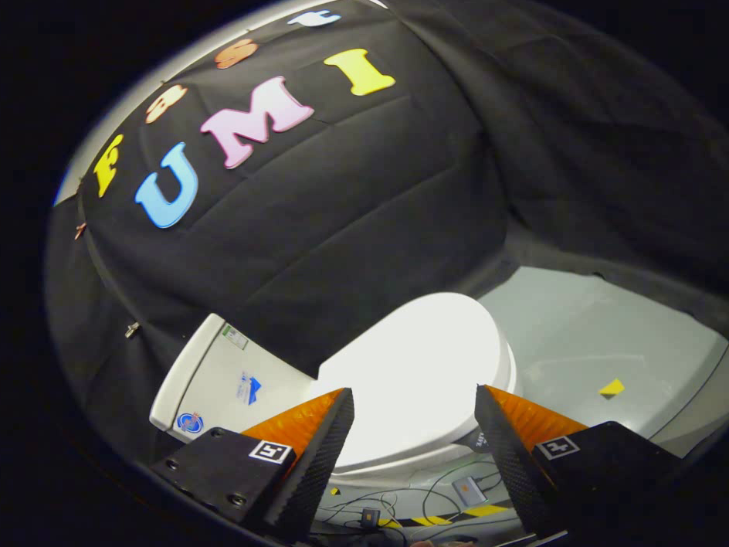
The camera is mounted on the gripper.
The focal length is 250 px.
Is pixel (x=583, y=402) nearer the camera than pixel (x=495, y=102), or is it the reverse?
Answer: pixel (x=583, y=402)
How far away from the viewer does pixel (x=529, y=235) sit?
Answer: 36.9 inches
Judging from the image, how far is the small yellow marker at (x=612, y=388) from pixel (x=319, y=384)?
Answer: 29.6 inches
